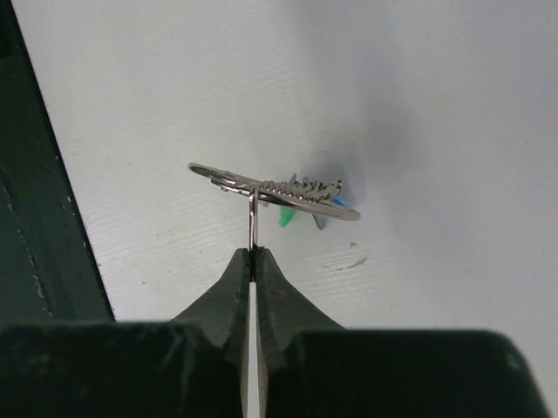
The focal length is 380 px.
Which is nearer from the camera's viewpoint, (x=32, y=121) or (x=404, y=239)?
(x=404, y=239)

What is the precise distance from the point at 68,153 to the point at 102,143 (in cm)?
3.7

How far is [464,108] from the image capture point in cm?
28.6

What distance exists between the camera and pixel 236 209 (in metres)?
0.32

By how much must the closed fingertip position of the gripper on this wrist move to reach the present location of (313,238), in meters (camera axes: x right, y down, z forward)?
(0.038, 0.005, 0.165)

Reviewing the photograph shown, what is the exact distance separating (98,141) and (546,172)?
1.184ft

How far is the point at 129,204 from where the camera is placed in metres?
0.33

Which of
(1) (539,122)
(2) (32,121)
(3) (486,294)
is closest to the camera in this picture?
(1) (539,122)

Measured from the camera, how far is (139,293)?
342mm

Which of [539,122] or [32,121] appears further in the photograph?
[32,121]

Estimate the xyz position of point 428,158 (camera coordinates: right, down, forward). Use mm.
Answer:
(114, -38, 294)

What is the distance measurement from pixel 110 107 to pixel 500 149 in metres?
0.32

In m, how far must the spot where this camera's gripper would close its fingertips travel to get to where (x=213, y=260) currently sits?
0.19

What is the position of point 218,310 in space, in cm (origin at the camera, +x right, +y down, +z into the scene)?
(-1.4, 2.3, 8.4)

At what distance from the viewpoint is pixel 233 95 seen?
305 millimetres

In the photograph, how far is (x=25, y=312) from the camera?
0.36 meters

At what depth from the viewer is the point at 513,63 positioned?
277mm

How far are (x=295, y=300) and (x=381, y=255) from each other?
23.1cm

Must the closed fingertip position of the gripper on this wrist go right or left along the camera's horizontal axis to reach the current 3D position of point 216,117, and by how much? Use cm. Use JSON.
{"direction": "left", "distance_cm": 4.2}

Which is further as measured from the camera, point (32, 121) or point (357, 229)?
point (32, 121)

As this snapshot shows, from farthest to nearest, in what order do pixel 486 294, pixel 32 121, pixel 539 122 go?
pixel 32 121, pixel 486 294, pixel 539 122

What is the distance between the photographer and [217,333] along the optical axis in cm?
7.0

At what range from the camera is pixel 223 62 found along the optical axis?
0.30 meters

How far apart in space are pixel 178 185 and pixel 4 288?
0.729 ft

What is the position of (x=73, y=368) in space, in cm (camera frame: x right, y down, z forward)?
(-1.7, 1.3, 3.0)

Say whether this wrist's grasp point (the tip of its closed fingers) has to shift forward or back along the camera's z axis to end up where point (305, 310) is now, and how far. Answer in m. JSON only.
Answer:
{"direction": "back", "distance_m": 0.063}

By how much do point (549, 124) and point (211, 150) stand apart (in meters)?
0.25
